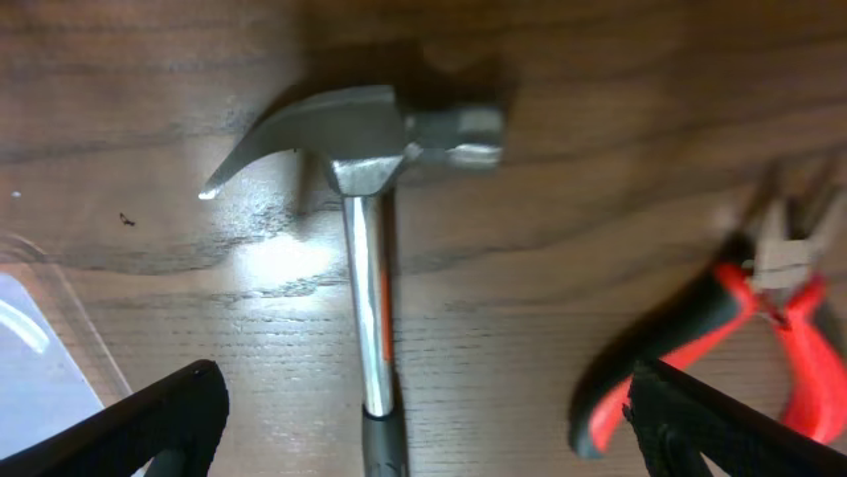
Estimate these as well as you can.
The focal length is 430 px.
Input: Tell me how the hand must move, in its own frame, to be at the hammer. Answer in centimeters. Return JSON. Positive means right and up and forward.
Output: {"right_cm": -1.0, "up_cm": 5.3, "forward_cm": 1.7}
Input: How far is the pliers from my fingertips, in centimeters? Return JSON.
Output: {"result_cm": 9.5}
